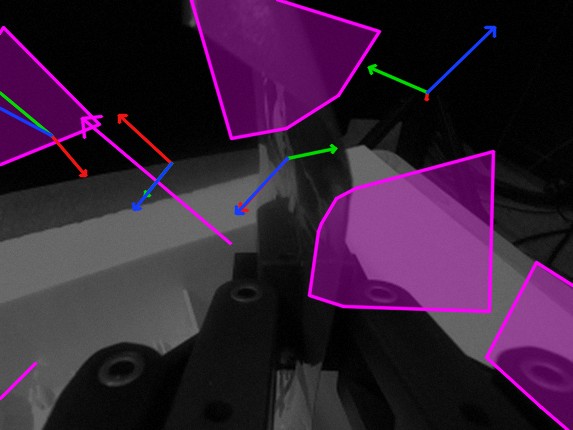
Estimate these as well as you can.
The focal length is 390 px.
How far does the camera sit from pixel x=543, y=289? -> 32.2 cm.
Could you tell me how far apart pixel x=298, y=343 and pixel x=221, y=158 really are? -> 147.3 cm.
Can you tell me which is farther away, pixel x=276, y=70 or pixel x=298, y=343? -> Pixel x=298, y=343.
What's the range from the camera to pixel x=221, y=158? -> 151.2 cm.
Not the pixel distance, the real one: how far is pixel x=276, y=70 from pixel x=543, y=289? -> 34.3 cm.
